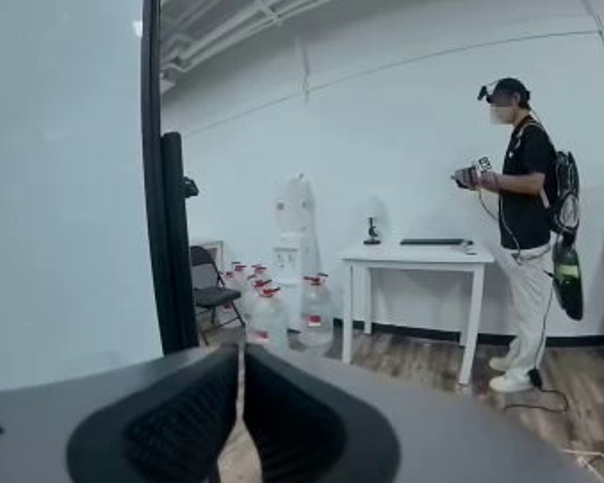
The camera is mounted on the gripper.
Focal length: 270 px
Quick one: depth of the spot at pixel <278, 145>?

2.5 m.

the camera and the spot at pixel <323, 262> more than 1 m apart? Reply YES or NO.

YES.

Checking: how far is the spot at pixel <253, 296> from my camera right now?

2.3 m.

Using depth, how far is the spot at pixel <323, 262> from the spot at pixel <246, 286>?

0.7 m.

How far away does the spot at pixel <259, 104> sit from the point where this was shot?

2.6 m.

